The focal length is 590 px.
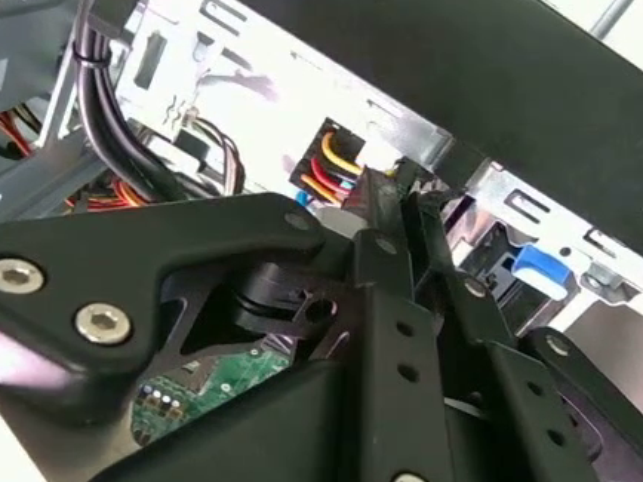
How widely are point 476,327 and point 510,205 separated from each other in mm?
52

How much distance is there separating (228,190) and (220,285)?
0.18 m

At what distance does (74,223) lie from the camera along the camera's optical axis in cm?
8.5

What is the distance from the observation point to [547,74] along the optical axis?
0.435ft

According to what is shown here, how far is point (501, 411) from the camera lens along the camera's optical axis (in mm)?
89

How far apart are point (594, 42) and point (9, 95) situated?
262 mm

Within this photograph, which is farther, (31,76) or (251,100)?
(251,100)

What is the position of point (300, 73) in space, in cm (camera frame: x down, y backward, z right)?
(-4.1, -14.6, -0.5)

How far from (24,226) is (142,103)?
0.21 meters

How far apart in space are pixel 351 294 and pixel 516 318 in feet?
0.34

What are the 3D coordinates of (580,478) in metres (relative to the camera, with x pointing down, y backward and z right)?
(0.032, -0.076, 0.034)

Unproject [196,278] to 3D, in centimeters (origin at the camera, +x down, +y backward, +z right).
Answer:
(0.6, -9.4, -2.0)

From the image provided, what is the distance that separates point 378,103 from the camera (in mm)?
145

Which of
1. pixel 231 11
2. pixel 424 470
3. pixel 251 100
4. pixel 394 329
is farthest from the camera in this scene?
pixel 251 100

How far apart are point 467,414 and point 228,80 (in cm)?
27.1

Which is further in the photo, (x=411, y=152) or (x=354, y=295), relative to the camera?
(x=411, y=152)

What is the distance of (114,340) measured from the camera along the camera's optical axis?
0.07m

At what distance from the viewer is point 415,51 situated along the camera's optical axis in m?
0.14

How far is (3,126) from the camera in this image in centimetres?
29.6

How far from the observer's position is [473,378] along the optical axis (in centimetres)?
10.2

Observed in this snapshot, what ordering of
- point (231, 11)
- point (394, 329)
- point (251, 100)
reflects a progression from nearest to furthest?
point (394, 329) < point (231, 11) < point (251, 100)

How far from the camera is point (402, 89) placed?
0.14 metres
